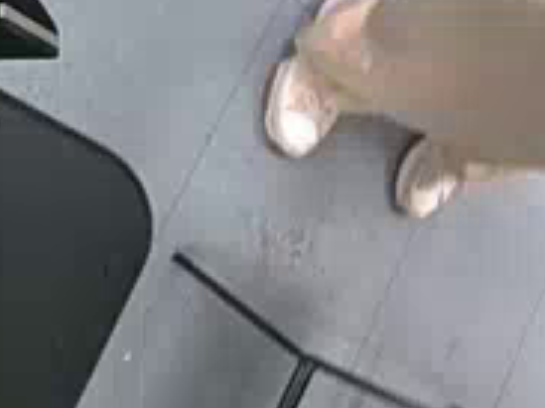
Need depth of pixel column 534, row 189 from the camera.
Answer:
1262 mm
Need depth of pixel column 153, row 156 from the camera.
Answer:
870 mm
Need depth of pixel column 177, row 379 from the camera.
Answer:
905 mm
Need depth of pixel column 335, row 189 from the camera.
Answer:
1016 mm
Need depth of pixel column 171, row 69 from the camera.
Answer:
877 mm
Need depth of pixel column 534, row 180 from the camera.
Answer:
1259 mm
